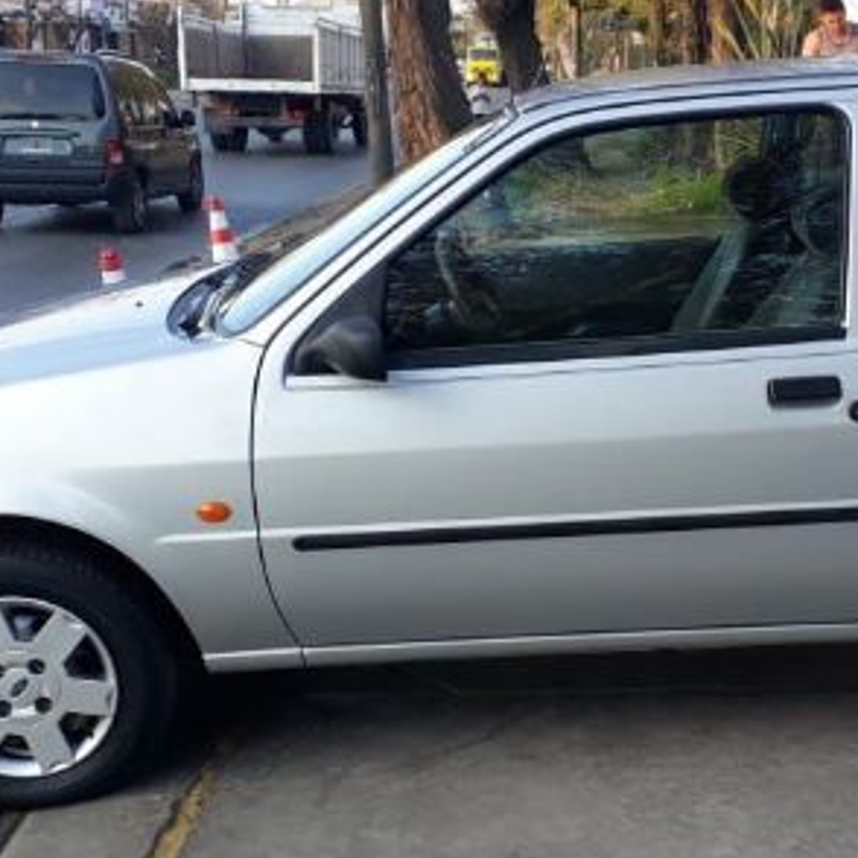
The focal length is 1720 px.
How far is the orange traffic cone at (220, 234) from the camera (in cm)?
956.2
